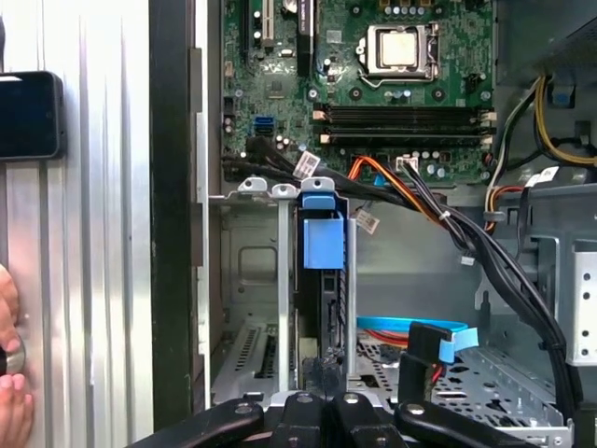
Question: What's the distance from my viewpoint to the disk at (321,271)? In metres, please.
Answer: about 0.201 m

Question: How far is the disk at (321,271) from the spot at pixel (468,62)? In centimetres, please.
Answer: about 26.2 cm

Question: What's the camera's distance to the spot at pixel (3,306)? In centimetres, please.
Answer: about 33.0 cm

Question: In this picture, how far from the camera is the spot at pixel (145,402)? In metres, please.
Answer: about 0.359 m

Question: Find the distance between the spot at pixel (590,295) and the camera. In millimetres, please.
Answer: about 193 mm

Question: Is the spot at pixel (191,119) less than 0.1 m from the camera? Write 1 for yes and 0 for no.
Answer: 0

